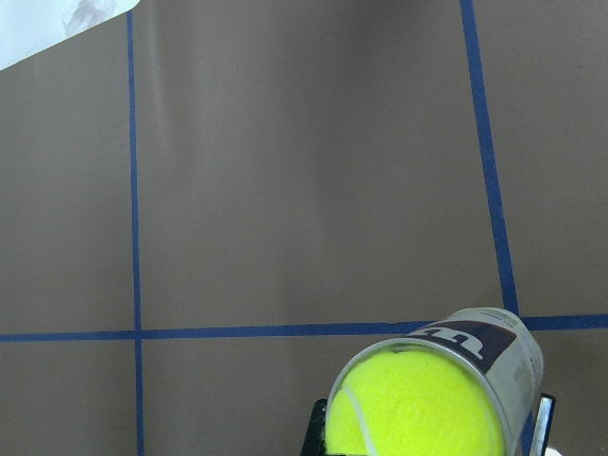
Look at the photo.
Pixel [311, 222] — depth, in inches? Around 18 in.
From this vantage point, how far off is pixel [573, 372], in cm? I'd say 35 cm.
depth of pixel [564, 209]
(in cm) I'd estimate 36 cm.
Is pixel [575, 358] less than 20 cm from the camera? No
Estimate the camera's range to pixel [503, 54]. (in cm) 39 cm or so.
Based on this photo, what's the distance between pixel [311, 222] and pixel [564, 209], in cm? 21 cm or so.
